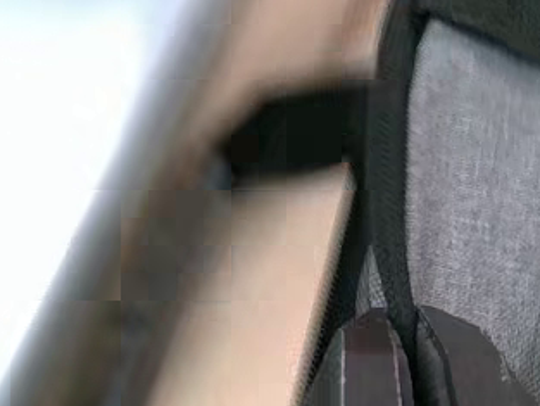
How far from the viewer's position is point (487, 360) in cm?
7.2

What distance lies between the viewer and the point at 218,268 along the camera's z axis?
0.151 metres

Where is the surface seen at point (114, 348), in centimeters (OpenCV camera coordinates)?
(-2.9, 2.8, 12.9)

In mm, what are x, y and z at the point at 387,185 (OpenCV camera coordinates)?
(19, -3, 110)

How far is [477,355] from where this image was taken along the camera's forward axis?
0.073 metres

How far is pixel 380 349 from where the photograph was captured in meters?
0.076

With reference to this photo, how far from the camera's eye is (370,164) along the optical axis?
114 millimetres

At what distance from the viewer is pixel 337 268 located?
0.124 meters

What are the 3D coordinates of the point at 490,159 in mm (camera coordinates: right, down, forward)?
(38, -7, 116)

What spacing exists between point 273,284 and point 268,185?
3.1 cm

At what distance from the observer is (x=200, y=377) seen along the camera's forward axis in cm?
13.8

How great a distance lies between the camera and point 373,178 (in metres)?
0.113

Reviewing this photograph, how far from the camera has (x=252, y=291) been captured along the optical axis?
146 mm

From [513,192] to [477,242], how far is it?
0.012 m
